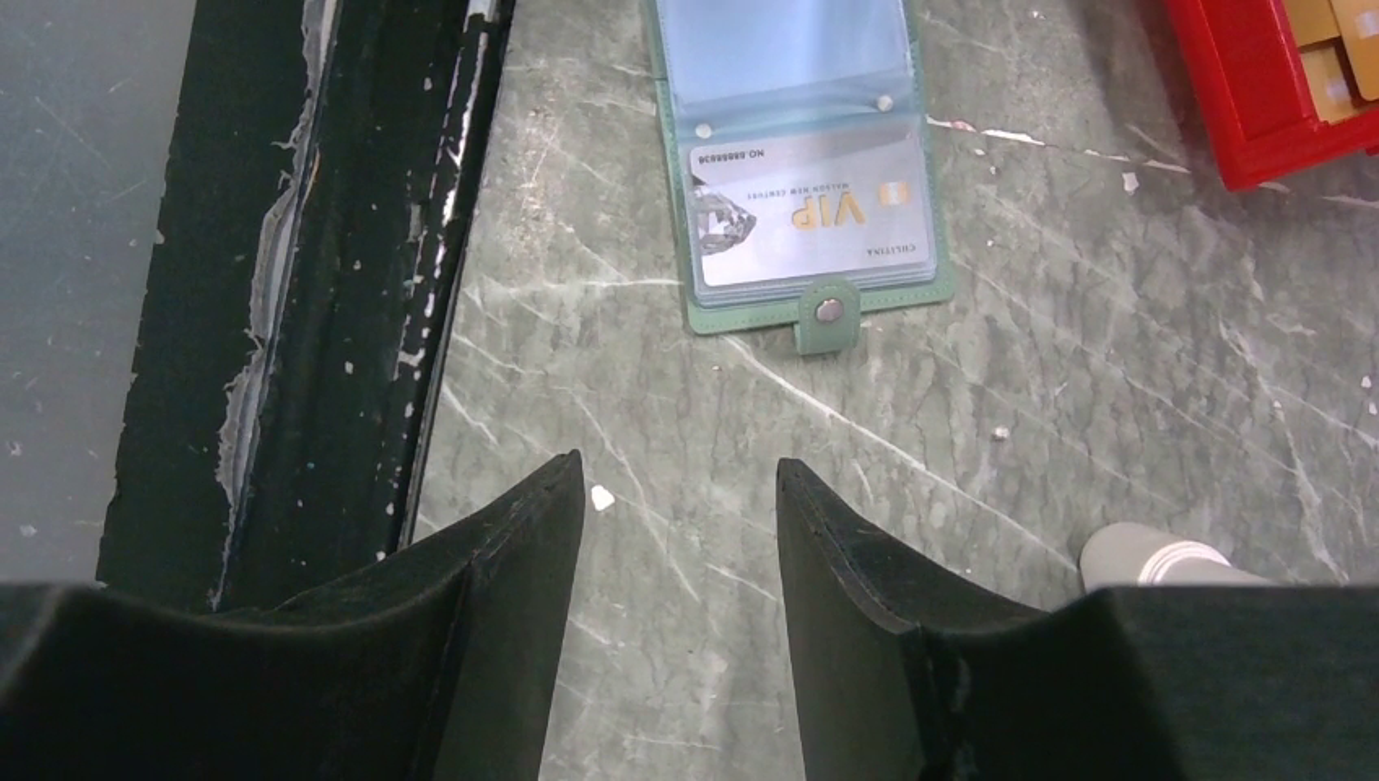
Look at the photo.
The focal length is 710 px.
Q1. From the image, estimate how long the thin credit card at (807, 202) really is.
a) 4.2 centimeters
b) 8.8 centimeters
A1. b

Q2. the thin credit card at (807, 202) how wide
a) 5.3 centimeters
b) 7.7 centimeters
c) 3.6 centimeters
A2. a

Q3. What is the distance between the card holder at (787, 74) and the thin credit card at (807, 202), measured point to point?
a) 9.0 centimeters
b) 5.0 centimeters
A3. b

